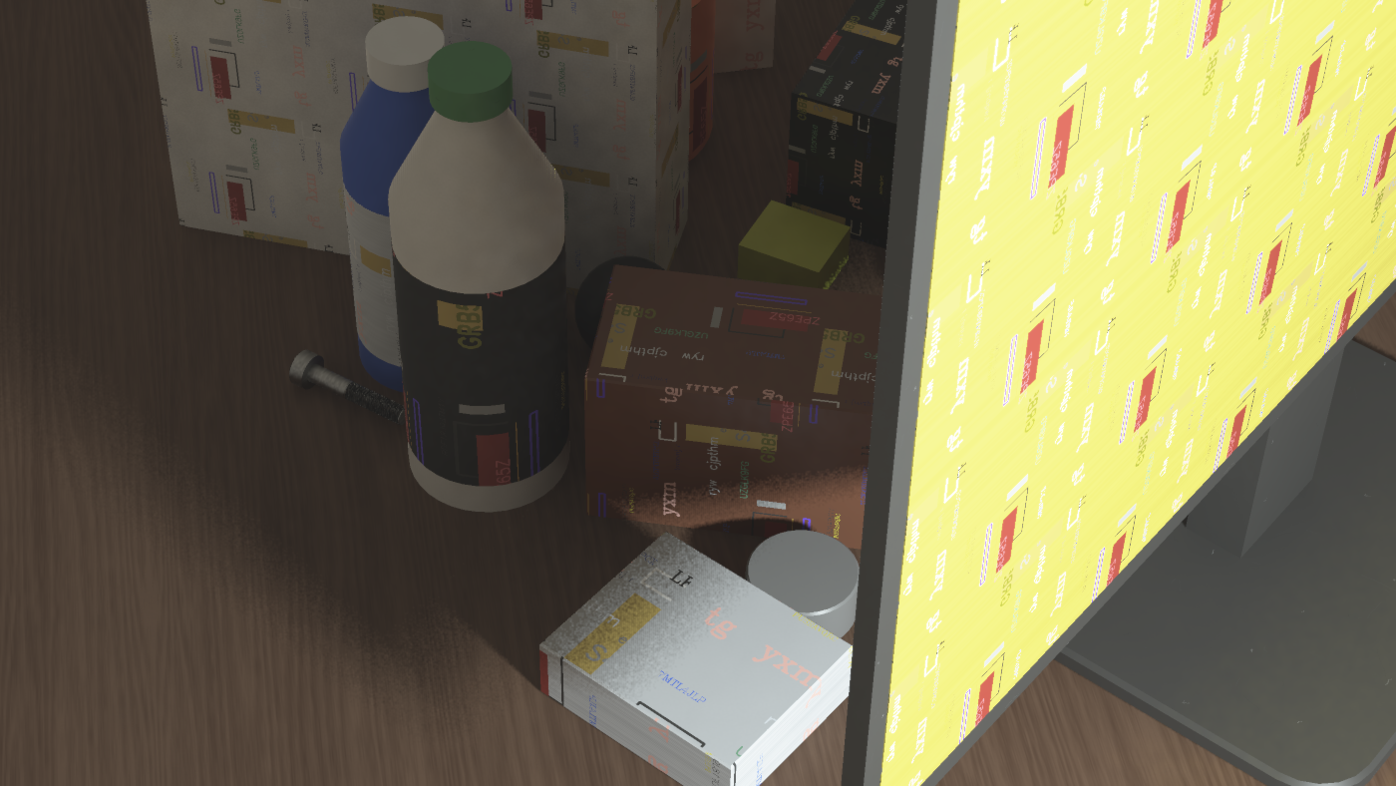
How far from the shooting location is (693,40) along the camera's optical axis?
1.230 meters

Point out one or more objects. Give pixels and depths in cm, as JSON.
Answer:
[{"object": "block", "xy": [793, 248], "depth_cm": 121.8}, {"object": "box", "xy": [731, 404], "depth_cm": 107.6}]

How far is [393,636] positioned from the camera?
1087 millimetres

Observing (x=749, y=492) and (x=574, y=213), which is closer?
(x=749, y=492)

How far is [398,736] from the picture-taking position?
3.457 ft

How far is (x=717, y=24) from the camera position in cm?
131.0

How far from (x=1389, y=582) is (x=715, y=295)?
0.283 meters

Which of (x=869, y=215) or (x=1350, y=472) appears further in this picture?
(x=869, y=215)

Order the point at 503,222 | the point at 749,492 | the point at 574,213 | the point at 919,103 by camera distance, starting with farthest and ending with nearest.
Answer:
the point at 574,213
the point at 749,492
the point at 503,222
the point at 919,103

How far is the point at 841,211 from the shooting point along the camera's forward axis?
4.077 ft

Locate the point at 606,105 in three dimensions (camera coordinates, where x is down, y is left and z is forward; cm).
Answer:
(-11.5, 3.6, 114.3)

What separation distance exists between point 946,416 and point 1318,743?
13.55 inches

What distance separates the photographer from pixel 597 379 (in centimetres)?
107.9

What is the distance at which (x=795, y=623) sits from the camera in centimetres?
105.8

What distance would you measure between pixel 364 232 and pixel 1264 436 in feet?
1.170

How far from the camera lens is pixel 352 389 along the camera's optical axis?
1166 mm

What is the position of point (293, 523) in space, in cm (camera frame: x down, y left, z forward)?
(5.1, 16.0, 112.8)

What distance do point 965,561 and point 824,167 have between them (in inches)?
16.72
